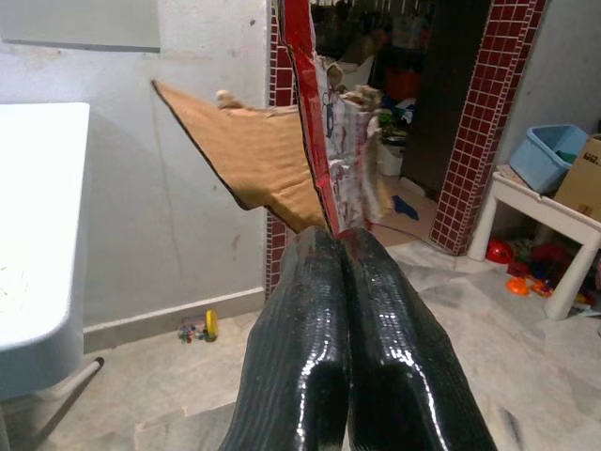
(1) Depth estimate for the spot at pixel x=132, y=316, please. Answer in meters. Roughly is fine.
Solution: 1.17 m.
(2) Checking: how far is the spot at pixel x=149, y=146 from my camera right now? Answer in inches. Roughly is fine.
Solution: Approximately 38 in.
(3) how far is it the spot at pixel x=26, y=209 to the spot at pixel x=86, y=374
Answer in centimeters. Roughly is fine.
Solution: That's roughly 85 cm.
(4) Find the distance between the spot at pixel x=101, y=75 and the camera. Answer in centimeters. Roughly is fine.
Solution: 87 cm.
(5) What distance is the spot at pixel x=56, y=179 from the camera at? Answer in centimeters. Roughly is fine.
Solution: Estimated at 47 cm.
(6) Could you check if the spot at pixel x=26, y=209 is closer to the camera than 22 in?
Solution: yes
